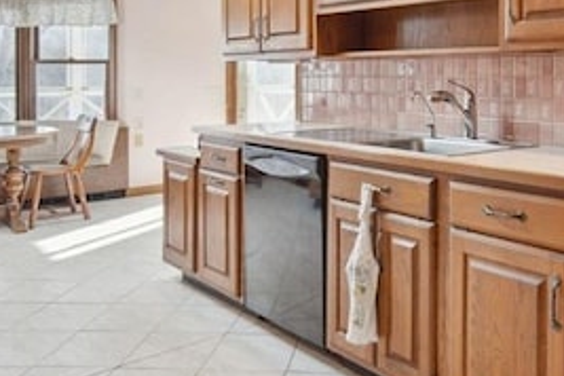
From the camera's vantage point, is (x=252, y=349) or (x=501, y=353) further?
(x=252, y=349)

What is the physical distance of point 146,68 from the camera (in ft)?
21.3

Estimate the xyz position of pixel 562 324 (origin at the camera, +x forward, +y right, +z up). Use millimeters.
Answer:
(1656, 774, -375)

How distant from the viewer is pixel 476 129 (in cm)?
260

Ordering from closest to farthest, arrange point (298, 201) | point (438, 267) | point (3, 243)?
point (438, 267) → point (298, 201) → point (3, 243)

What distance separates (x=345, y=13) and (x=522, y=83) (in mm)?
1076

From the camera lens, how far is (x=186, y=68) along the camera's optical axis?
671 centimetres

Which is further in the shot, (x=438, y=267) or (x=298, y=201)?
(x=298, y=201)

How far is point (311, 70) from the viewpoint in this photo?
370cm

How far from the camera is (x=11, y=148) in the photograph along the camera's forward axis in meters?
5.16

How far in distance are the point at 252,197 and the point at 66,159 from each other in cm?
304

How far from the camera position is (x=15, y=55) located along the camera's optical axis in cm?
634

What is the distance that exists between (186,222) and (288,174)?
1.12 m

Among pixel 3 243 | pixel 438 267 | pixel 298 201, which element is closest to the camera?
pixel 438 267

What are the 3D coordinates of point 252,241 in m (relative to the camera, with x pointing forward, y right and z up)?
(3.07, -0.12, -0.24)

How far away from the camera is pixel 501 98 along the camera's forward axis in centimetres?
251

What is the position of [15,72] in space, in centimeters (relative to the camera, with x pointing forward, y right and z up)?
(637, -245, 113)

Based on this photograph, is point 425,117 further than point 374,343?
Yes

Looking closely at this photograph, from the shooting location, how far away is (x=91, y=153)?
5958 mm

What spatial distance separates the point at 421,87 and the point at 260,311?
130 cm

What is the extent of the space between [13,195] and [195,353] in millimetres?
3082

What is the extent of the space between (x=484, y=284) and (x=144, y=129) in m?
5.19

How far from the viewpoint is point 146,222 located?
5.51 meters
